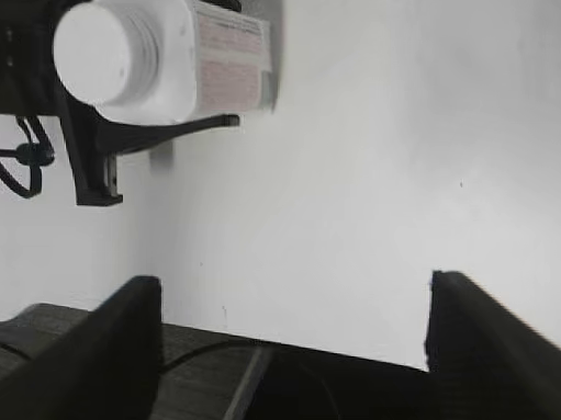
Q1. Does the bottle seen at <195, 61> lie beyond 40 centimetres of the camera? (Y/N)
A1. N

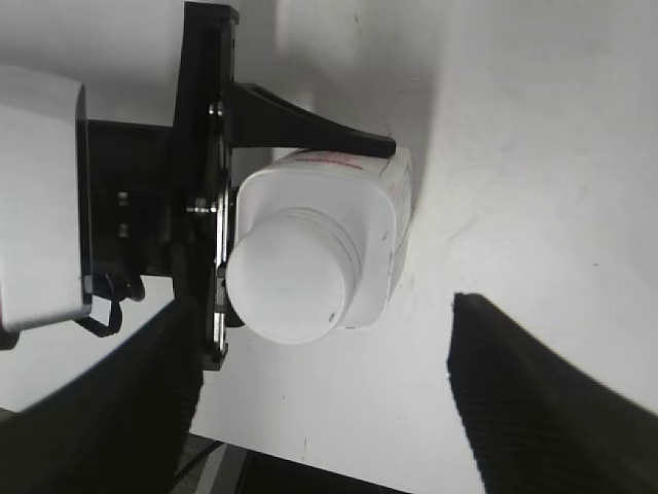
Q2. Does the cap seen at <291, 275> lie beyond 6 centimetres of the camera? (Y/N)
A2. Y

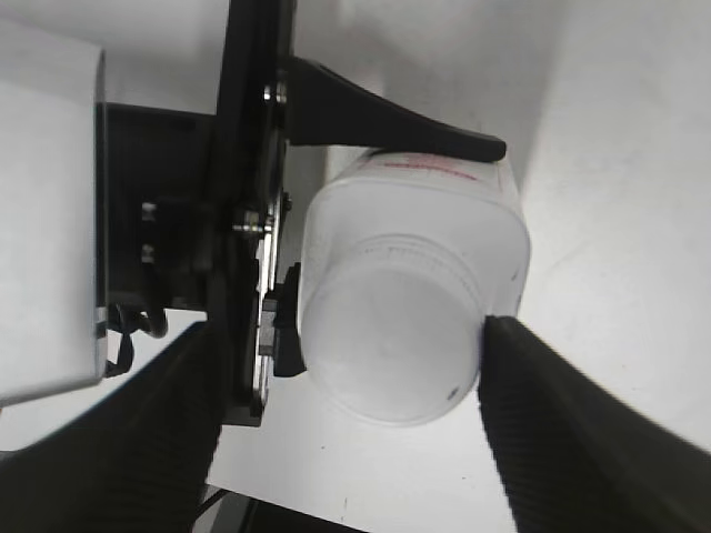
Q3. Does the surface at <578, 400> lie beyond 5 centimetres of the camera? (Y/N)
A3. Y

